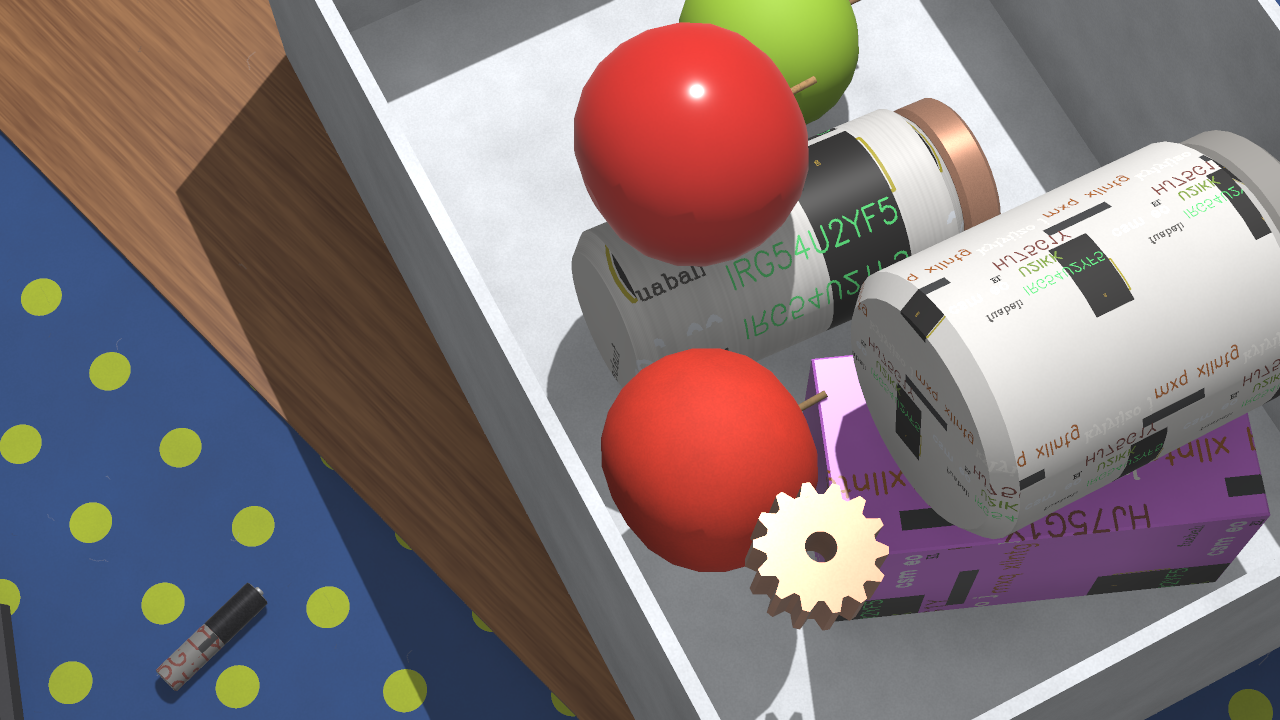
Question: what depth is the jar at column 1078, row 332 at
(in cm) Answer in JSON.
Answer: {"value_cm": 62.5}

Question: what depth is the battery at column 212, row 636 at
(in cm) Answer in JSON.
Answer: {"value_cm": 76.6}

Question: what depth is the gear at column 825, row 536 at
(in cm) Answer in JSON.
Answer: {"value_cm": 67.0}

